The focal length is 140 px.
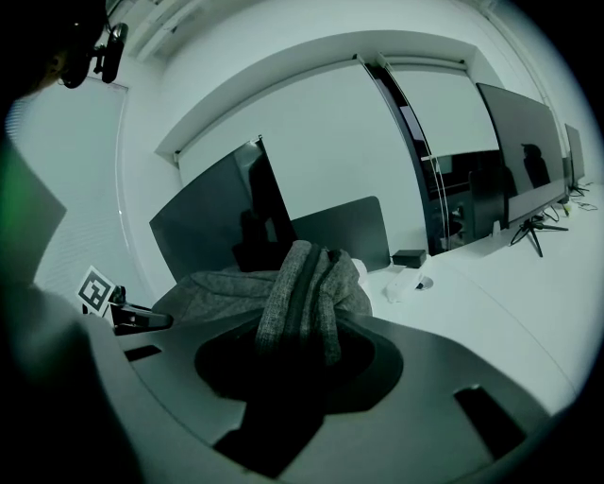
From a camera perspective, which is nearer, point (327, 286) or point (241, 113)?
point (327, 286)

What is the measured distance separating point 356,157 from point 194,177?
0.917 m

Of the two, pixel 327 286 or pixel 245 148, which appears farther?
pixel 245 148

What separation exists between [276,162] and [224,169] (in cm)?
36.3

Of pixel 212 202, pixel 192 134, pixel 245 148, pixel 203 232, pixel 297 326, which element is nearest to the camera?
pixel 297 326

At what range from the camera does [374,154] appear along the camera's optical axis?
1.657 feet

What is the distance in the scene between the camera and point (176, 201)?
14.38 inches

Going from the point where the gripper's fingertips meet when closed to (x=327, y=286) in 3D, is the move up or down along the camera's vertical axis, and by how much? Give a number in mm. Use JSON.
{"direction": "up", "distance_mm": 19}

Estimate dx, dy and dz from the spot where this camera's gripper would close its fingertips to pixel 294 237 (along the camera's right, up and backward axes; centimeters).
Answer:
(-0.8, 6.0, -21.6)

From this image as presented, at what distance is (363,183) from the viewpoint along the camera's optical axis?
54.3 cm

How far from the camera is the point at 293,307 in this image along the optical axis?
0.093 meters

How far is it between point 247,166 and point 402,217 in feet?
2.010

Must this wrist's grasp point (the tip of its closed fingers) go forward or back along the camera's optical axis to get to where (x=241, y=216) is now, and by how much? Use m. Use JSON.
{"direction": "forward", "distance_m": 0.221}

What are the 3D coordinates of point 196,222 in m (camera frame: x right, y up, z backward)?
(-0.309, 0.053, -0.364)

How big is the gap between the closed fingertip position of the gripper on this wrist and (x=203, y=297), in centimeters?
27.6

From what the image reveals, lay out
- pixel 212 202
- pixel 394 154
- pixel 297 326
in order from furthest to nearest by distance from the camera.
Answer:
1. pixel 394 154
2. pixel 212 202
3. pixel 297 326

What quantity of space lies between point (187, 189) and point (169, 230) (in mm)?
195

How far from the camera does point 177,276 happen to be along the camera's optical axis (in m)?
0.476

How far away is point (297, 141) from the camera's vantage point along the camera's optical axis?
0.560m

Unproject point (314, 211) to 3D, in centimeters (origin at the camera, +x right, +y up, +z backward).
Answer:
(5.7, 12.8, -61.2)

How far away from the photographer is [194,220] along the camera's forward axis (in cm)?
36.4

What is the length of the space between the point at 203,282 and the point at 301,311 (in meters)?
0.313

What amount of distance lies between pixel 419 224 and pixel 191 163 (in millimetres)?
1313

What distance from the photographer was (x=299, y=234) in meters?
0.458

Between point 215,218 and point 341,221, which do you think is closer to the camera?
point 215,218

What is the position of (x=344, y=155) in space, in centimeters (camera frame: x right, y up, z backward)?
(18.1, 35.7, -53.3)

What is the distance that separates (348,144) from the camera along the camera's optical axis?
518 millimetres
